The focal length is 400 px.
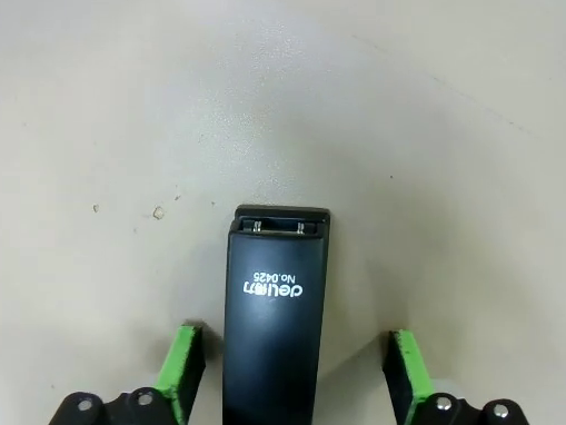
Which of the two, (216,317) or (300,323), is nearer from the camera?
(300,323)

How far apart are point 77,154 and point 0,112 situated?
1.80 inches

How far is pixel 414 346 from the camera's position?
0.122 metres

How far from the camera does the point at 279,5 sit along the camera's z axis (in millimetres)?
125

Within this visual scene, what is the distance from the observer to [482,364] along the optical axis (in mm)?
151

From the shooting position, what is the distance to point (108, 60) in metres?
0.132

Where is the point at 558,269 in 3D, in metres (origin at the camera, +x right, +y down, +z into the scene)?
(0.116, 0.023, 0.140)

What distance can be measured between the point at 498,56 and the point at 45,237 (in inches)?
7.57

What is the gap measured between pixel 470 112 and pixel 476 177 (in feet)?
0.076

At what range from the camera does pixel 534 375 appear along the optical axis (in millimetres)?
151

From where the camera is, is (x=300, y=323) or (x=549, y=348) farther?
(x=549, y=348)

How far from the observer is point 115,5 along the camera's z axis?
0.127m

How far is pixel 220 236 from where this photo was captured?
5.68 inches

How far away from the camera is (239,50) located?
0.129 meters

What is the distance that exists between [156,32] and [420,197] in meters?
0.111

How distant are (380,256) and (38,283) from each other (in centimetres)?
14.6

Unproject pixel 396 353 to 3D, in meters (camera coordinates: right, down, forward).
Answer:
(0.039, 0.047, 0.127)

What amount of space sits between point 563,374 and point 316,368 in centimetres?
13.5

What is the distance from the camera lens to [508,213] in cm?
13.6

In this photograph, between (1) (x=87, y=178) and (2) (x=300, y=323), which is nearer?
(2) (x=300, y=323)

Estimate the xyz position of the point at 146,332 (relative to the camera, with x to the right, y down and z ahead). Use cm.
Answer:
(-5.7, 5.0, 15.6)
